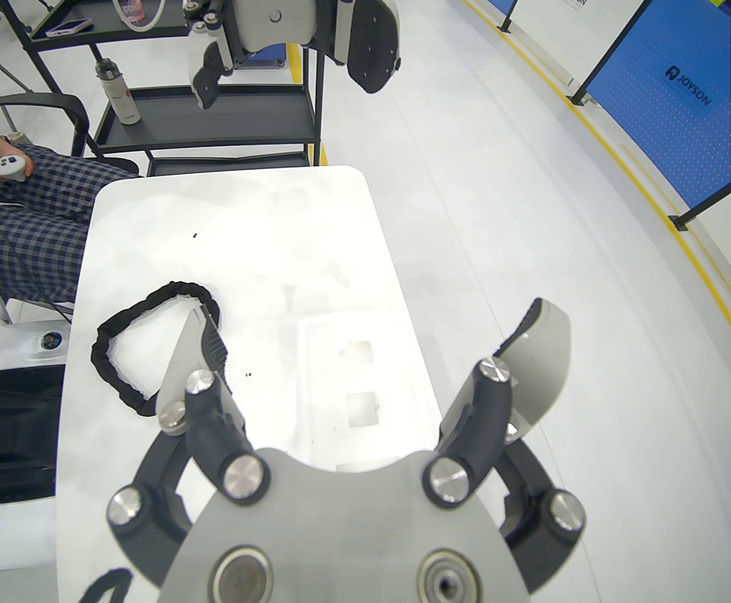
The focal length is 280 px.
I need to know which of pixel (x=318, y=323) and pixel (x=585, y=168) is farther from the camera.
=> Pixel (x=585, y=168), it's more distant.
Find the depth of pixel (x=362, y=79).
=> It's about 195 millimetres away.
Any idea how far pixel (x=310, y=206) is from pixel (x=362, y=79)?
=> Around 432 millimetres.
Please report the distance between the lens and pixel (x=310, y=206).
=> It's roughly 611 millimetres from the lens.
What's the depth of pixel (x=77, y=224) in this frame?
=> 592 millimetres, roughly.
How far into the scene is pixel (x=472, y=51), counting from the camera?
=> Approximately 2408 millimetres.
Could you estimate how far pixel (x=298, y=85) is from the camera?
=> That's 1135 millimetres.
